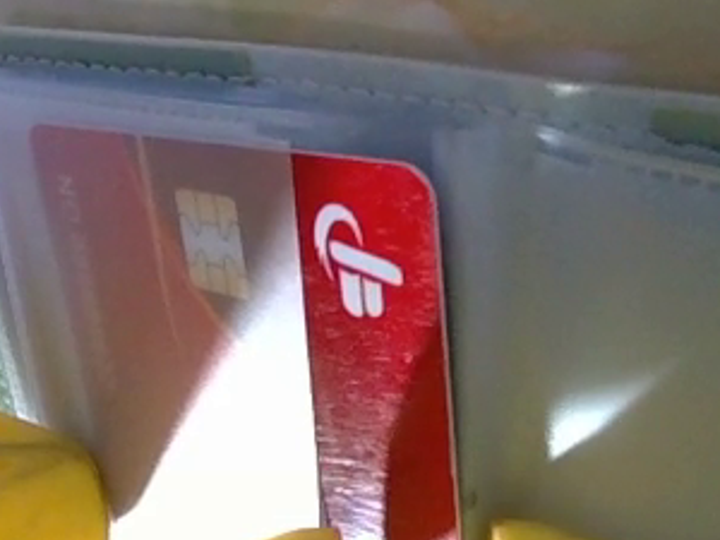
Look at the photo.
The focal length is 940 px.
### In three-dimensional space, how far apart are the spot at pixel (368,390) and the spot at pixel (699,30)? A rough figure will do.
4 cm

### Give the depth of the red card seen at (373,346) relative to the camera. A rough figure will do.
9 cm

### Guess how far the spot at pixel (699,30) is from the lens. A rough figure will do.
7 cm

